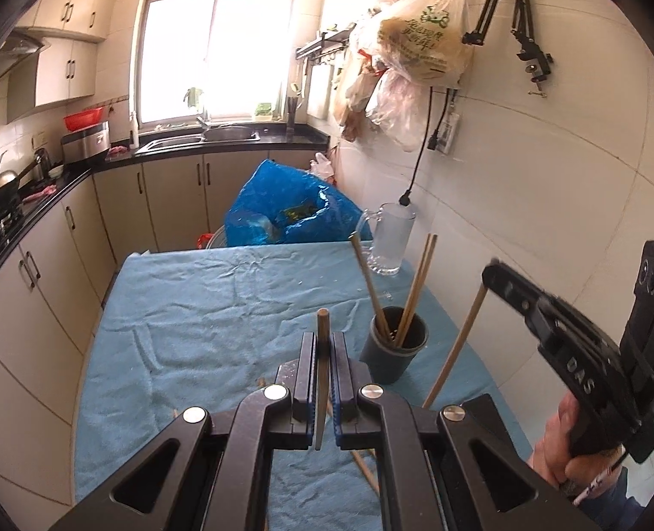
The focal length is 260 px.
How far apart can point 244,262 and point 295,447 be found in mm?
534

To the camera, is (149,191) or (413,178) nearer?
(413,178)

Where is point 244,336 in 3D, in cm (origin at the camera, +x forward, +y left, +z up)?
(41.3, 13.7, -11.8)

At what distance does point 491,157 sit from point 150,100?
84.72 inches

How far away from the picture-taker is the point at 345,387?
0.261 ft

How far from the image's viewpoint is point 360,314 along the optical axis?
49.2 centimetres

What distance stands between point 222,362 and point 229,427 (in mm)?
343

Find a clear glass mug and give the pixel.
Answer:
(391, 238)

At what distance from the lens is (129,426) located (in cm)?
23.6

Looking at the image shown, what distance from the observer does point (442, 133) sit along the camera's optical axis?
1.943 feet

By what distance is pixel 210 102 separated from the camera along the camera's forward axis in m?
1.53

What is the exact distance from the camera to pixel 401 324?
1.209ft

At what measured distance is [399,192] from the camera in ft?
2.77

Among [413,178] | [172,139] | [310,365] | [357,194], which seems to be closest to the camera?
[310,365]

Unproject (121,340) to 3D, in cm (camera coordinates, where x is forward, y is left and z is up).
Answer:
(34.2, 35.8, -12.9)

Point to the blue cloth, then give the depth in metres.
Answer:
(198, 307), 0.443 metres

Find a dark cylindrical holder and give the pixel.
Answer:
[393, 350]

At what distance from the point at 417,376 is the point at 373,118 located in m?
0.68

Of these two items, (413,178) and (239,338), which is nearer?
(239,338)

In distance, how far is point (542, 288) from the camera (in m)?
0.39
